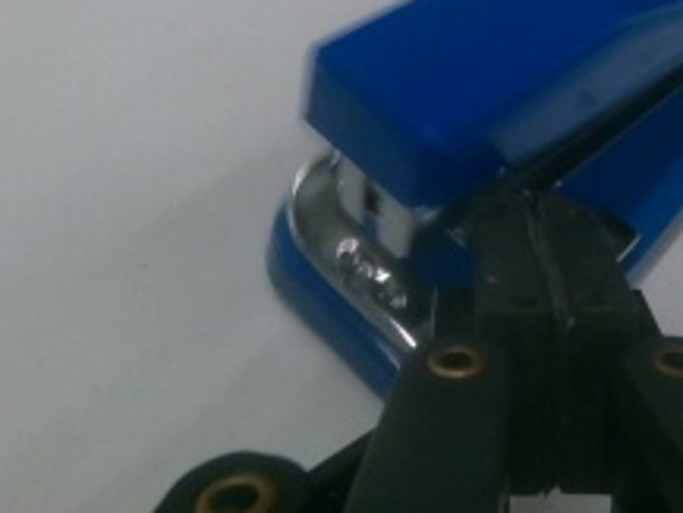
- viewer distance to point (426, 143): 3in
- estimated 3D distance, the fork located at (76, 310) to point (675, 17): not in the image
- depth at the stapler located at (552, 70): 3in
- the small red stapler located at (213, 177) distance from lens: no small red stapler in this image
